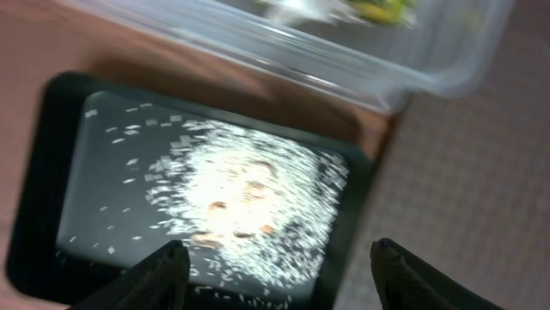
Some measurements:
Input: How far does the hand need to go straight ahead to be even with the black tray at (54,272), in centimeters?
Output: 11.0 cm
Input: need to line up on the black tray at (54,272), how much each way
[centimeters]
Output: left: 20.5 cm, down: 13.6 cm
